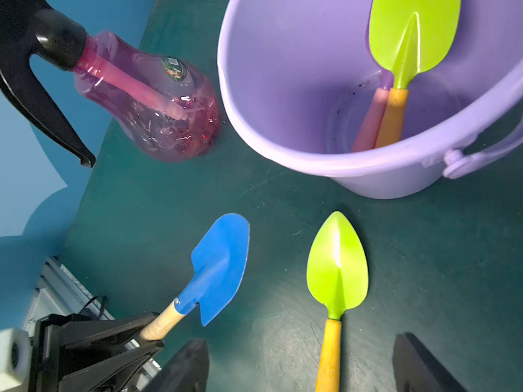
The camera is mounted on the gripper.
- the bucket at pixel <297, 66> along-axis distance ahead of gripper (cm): 23.3
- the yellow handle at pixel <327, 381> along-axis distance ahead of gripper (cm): 9.8
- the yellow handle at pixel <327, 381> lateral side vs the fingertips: right
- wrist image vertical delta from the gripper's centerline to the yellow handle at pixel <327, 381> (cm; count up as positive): -17.0
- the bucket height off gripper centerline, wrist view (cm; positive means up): +9.7
